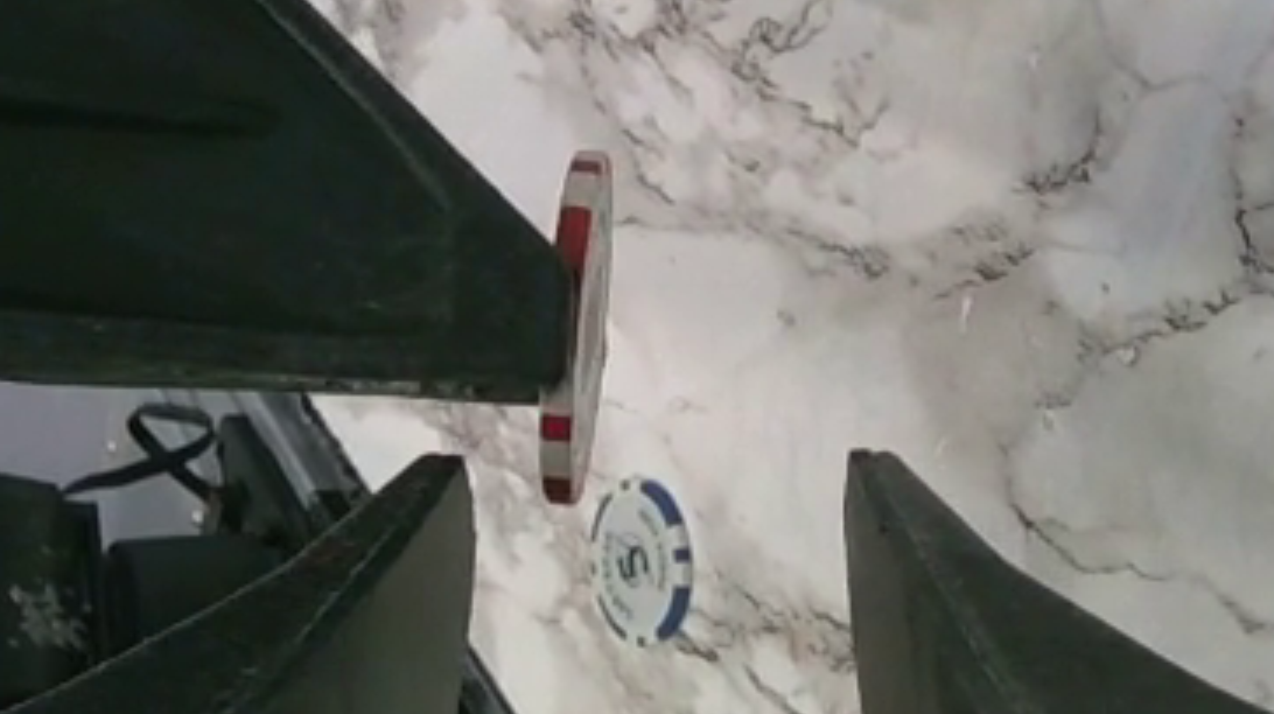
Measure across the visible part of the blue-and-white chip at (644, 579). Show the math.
Real size ≈ 4.0 cm
Edges: (630, 477), (654, 643)
Size in pixels = √((654 − 630)² + (643 − 477)²) = 168 px
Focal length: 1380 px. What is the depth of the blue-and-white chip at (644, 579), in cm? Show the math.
Distance from the camera = focal length × real size ÷ size in pixels = 1380 × 4.0 ÷ 168 = 32.9 cm
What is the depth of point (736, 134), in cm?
30.8
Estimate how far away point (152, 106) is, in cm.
12.6
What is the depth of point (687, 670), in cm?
31.7
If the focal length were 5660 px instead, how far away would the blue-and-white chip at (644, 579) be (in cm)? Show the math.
Distance from the camera = focal length × real size ÷ size in pixels = 5660 × 4.0 ÷ 168 = 134.8 cm
